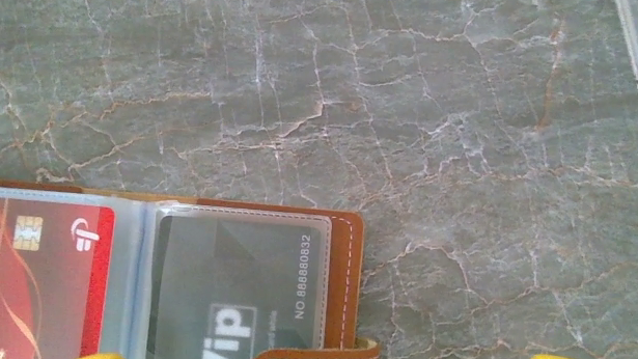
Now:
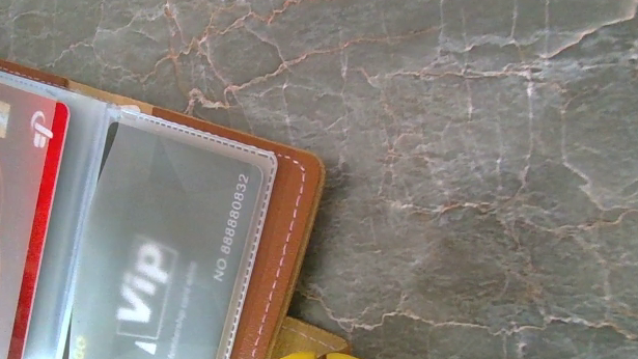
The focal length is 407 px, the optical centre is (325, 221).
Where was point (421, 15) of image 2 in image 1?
[208, 113]
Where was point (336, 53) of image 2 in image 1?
[154, 138]
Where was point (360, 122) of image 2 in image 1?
[176, 183]
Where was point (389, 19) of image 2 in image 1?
[188, 116]
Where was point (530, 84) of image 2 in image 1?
[276, 152]
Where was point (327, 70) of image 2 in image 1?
[149, 149]
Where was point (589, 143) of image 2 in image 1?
[312, 182]
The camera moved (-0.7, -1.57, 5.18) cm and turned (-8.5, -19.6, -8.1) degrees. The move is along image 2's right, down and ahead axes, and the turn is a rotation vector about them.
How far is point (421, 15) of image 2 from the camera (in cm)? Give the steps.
Match in image 1: (208, 113)
Lens distortion: small
Corrected for the turn = (208, 113) rotated by (8.5, 19.6, 8.1) degrees = (369, 43)
Disparity in x = 369 - 421 = -52 px
Pixels from centre = 369 - 325 = 44 px
Depth = (focal length * move right - pixels from centre * move ahead) / disparity = (407 * (-0.7) - 44 * 5.18) / (-52) = (-284.9 - 227.92) / (-52) = -512.82 / (-52) = 9.9 cm
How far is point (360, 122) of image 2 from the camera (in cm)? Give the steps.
Match in image 1: (176, 183)
Lens distortion: small
Corrected for the turn = (176, 183) rotated by (8.5, 19.6, 8.1) degrees = (330, 114)
Disparity in x = 330 - 360 = -30 px
Pixels from centre = 330 - 325 = 5 px
Depth = (focal length * move right - pixels from centre * move ahead) / disparity = (407 * (-0.7) - 5 * 5.18) / (-30) = (-284.9 - 25.9) / (-30) = -310.8 / (-30) = 10.4 cm
